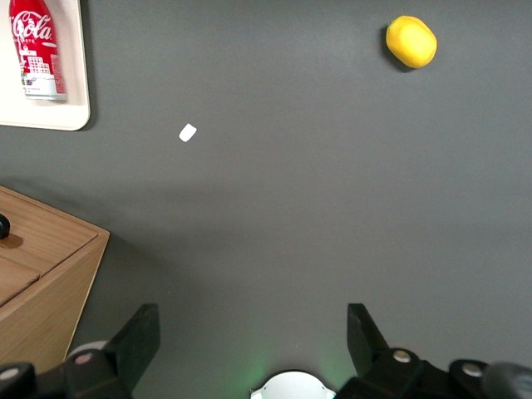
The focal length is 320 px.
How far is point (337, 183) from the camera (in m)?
0.557
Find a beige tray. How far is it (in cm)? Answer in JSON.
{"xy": [63, 115], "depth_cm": 52.2}
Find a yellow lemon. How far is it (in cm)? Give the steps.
Location: (411, 41)
Edge pixels: (392, 21), (430, 60)
Span in pixels = sqrt((430 - 392)**2 + (60 - 21)**2) = 54 px
Real span ~ 7.9 cm
Depth = focal length * real span / span in pixels = 320 * 7.9 / 54 = 46.8 cm
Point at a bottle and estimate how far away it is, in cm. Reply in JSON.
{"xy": [30, 17], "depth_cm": 44.3}
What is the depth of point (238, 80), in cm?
50.7
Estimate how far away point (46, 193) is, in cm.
56.3
